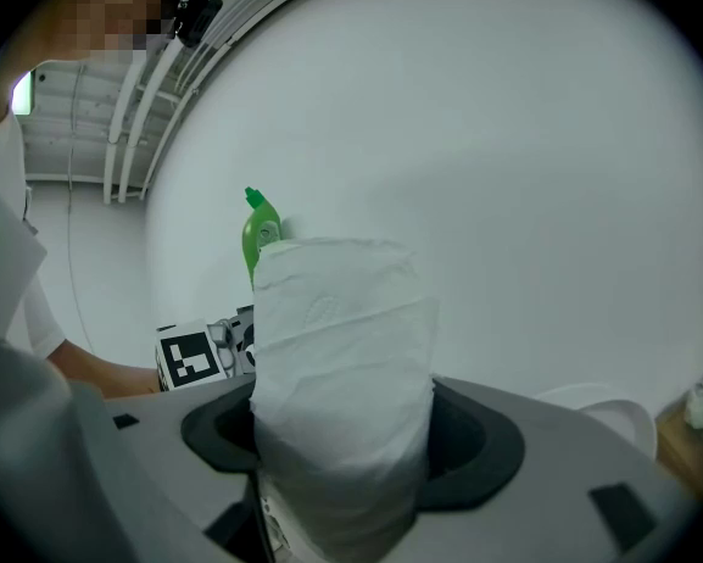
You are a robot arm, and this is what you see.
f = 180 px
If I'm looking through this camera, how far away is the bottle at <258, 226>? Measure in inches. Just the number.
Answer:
12.0
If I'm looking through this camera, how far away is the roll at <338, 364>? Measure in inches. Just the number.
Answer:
2.9
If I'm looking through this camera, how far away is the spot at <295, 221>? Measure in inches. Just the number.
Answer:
13.9
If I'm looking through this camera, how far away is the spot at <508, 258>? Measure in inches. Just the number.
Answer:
8.1
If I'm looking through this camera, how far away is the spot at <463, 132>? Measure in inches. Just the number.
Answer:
8.1
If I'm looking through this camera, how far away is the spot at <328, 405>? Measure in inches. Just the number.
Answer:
2.7
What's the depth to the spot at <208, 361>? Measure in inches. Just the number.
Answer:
6.2
